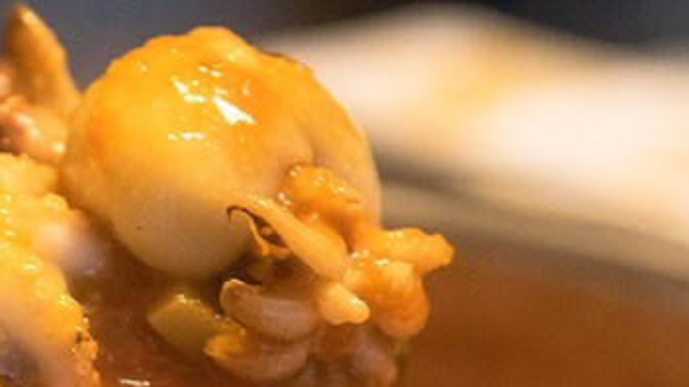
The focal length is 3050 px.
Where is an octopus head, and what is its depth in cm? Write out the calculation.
Location: (204, 145)
Endpoints: (63, 172), (349, 118)
Size in pixels = √((349 − 63)² + (172 − 118)²) = 291 px
True size ≈ 3.7 cm
Depth = focal length × true size / size in pixels = 3050 × 3.7 / 291 = 38.8 cm
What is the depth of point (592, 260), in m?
0.562
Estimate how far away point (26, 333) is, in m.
0.379
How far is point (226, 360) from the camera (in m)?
0.383
